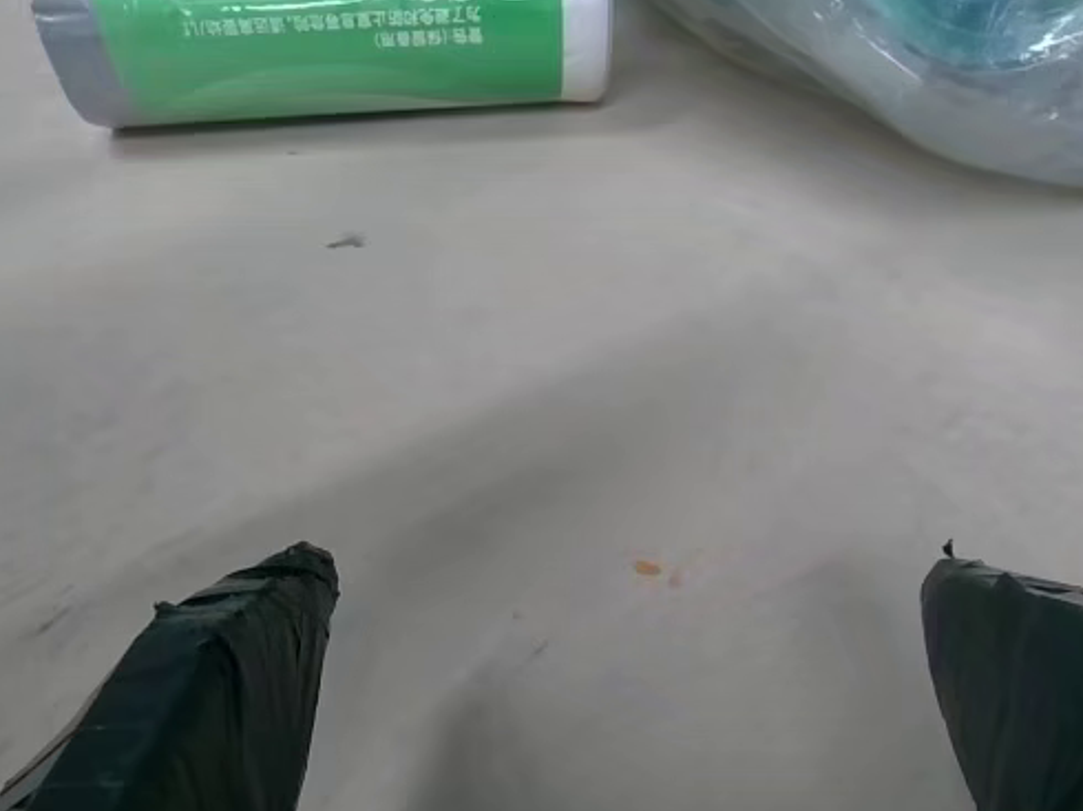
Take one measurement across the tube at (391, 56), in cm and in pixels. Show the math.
Actual size ≈ 14.5 cm
Edge pixels: (47, 56), (608, 56)
Apparent size = 608 - 47 = 561 px
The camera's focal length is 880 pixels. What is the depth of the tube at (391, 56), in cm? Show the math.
Depth = focal length × actual size / apparent size = 880 × 14.5 / 561 = 22.7 cm
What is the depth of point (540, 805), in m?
0.109
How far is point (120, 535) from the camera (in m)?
0.144
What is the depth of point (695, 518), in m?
0.141
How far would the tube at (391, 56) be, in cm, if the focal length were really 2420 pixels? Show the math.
Depth = focal length × actual size / apparent size = 2420 × 14.5 / 561 = 62.5 cm
